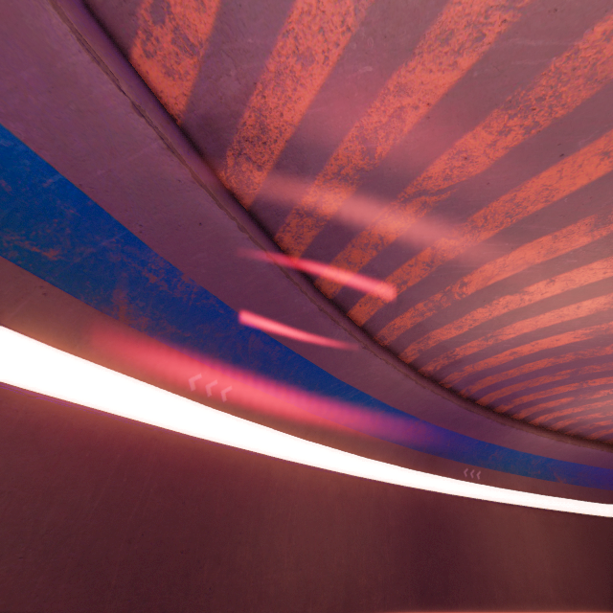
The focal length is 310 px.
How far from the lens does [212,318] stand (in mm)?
7375

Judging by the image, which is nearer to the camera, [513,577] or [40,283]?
[40,283]

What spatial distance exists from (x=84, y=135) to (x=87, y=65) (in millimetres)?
877

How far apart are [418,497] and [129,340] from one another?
14.7 meters

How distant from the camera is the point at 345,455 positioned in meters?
12.7

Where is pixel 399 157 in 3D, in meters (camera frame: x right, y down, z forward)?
(1.72, -2.74, 5.64)

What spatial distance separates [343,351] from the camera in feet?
32.1

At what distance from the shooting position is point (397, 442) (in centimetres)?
1395

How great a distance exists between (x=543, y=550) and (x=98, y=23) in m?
27.5

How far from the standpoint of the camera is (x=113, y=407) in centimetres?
663

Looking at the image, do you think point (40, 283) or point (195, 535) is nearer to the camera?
point (40, 283)

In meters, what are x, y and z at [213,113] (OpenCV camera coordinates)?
(-1.52, -3.14, 4.99)

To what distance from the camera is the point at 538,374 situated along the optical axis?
12.8m

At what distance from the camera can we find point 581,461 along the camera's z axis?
63.2 ft

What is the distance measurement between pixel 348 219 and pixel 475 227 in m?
2.86

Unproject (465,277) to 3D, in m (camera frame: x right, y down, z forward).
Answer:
(4.28, -0.78, 8.23)

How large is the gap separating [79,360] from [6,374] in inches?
41.5

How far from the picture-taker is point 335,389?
36.2ft

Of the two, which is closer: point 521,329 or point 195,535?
point 195,535

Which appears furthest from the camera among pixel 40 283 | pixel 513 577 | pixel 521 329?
pixel 513 577

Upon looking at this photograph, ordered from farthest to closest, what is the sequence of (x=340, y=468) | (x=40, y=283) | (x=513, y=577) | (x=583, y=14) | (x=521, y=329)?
(x=513, y=577), (x=340, y=468), (x=521, y=329), (x=40, y=283), (x=583, y=14)

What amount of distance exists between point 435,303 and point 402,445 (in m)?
8.26

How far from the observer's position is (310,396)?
10.5 meters
